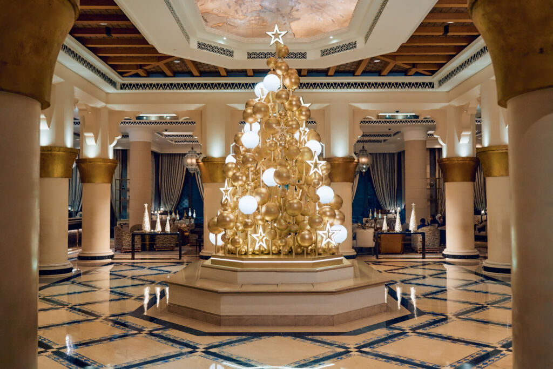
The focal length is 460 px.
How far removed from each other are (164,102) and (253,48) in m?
2.52

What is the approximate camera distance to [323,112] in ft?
33.1

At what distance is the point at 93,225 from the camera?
31.7ft

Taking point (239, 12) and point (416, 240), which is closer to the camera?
point (239, 12)

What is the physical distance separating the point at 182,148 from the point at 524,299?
18.2m

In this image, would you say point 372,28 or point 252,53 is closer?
point 372,28

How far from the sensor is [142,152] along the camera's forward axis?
1427 centimetres

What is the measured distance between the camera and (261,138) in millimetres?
5566

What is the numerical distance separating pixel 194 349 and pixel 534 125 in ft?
10.0

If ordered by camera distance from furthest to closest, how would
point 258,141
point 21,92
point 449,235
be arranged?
point 449,235 > point 258,141 > point 21,92

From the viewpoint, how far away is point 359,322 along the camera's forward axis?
4.63m

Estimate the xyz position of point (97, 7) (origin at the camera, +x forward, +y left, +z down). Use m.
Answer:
(6.11, 2.38, -2.36)

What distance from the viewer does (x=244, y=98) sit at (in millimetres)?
9797

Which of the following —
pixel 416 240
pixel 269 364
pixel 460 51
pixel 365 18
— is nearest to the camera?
pixel 269 364

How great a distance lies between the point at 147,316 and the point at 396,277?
4.34 m

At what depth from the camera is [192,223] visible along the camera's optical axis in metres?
15.1

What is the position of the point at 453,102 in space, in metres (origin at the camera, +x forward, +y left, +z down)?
(9.70, -3.75, -1.73)

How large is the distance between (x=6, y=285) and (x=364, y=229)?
10.7 metres

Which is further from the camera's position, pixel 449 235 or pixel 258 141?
pixel 449 235

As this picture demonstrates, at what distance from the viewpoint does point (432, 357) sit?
3.55 meters

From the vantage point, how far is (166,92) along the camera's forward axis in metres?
9.86

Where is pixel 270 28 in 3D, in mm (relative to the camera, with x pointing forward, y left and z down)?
(7852, 97, -2661)

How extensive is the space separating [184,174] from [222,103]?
10.6 m
